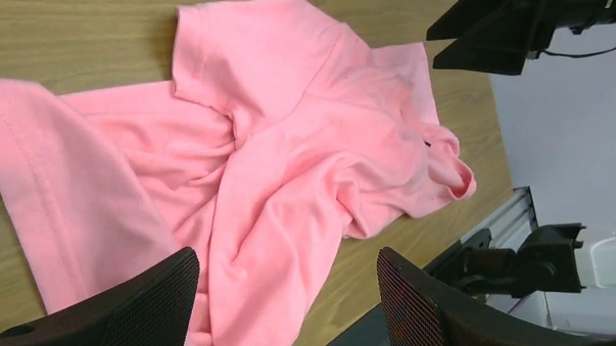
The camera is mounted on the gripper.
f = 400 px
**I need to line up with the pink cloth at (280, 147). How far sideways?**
left: 1.2 cm

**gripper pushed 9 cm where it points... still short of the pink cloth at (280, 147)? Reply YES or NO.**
YES

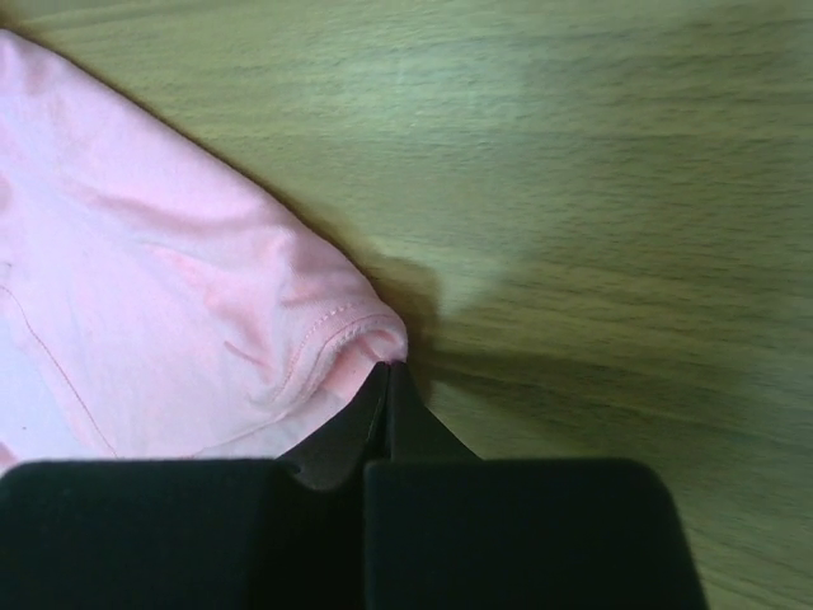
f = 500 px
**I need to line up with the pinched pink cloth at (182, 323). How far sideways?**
left: 8.4 cm

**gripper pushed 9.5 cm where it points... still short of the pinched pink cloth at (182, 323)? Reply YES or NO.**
NO

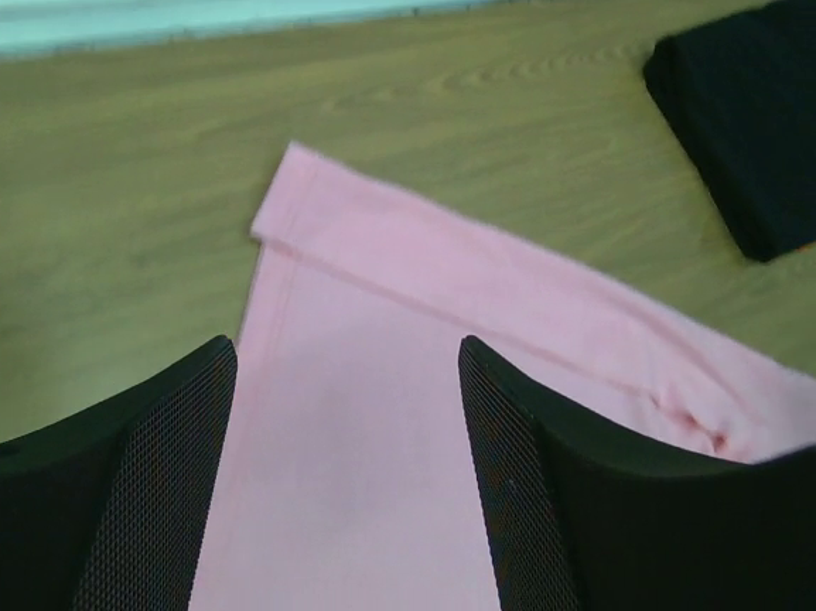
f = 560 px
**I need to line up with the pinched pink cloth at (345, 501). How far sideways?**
left: 0.7 cm

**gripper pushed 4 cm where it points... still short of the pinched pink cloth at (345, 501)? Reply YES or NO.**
NO

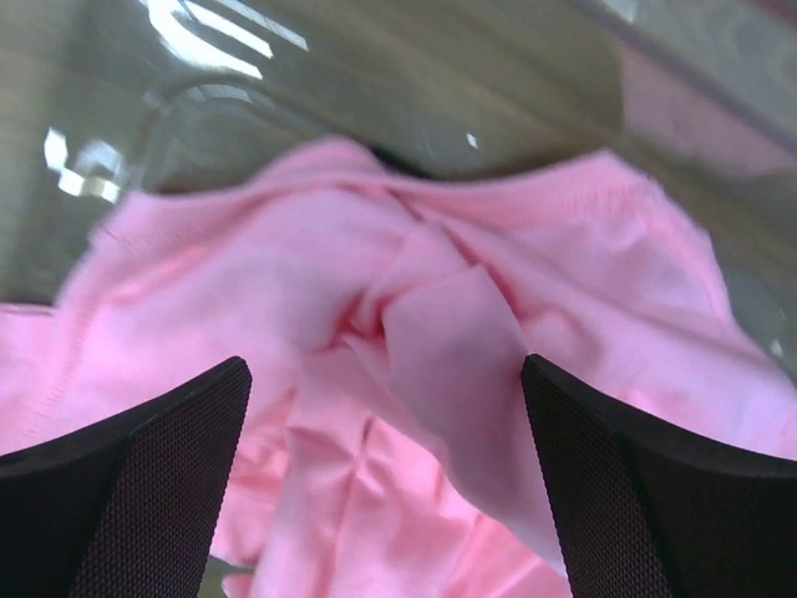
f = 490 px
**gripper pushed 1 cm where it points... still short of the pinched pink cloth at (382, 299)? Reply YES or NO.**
YES

